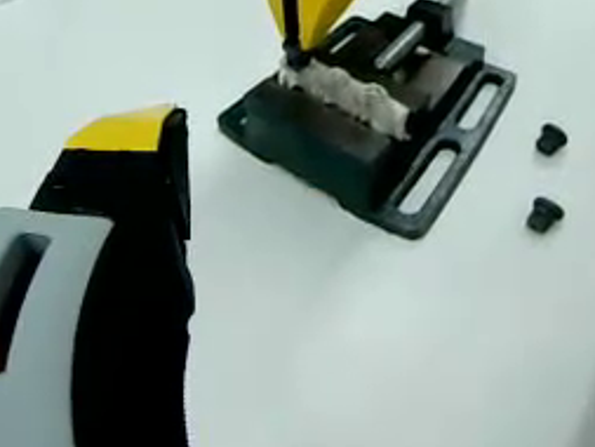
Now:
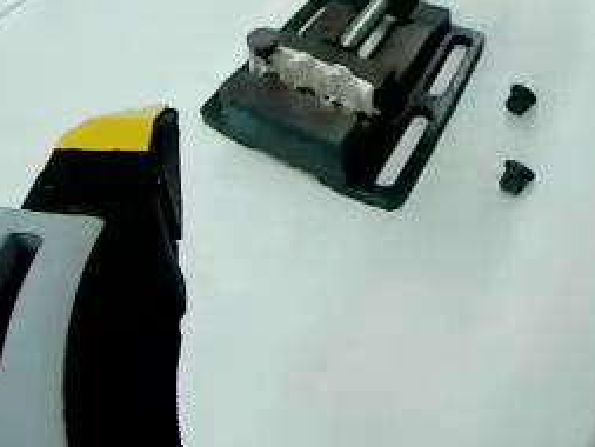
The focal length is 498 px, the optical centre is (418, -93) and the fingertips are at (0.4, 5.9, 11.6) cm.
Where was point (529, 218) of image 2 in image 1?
[554, 254]
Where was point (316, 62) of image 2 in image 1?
[350, 79]
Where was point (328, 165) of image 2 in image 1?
[351, 187]
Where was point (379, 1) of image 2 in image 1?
[414, 30]
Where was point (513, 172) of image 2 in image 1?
[542, 210]
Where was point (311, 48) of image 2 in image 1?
[345, 65]
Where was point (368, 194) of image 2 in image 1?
[390, 220]
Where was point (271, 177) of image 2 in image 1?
[290, 195]
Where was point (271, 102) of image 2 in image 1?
[298, 116]
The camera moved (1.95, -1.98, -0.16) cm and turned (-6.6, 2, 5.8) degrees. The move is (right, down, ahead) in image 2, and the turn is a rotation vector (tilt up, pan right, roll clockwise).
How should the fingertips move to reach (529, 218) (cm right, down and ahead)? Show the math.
Same point in image 1: (554, 254)
Lens distortion: too large to triangulate
Estimated depth ≈ 22.1 cm
Right of the camera ≈ 5.9 cm
Down from the camera ≈ 16.4 cm
Offset = (right, down, depth) - fingertips = (5.9, 16.4, 22.1) - (0.4, 5.9, 11.6) = (5.5, 10.5, 10.5) cm
Would the fingertips close on that exact spot? no
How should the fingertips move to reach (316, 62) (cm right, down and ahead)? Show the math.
Same point in image 1: (350, 79)
Lens distortion: small
Corrected for the turn = (350, 79) rotated by (6.6, -2, -5.8) degrees = (349, 24)
Parallax in y = 24 - 62 = -38 px
Pixels from centre = 24 - (-93) = 117 px
Depth = (focal length × move down - pixels from centre × move ahead) / parallax = (498 × (-1.98) - 117 × (-0.16)) / (-38) = (-986.04 - (-18.72)) / (-38) = -967.32 / (-38) = 25.5 cm
Right of the camera ≈ -5.5 cm
Down from the camera ≈ 8.3 cm
Offset = (right, down, depth) - fingertips = (-5.5, 8.3, 25.5) - (0.4, 5.9, 11.6) = (-5.9, 2.4, 13.9) cm
Would the fingertips close on that exact spot? no
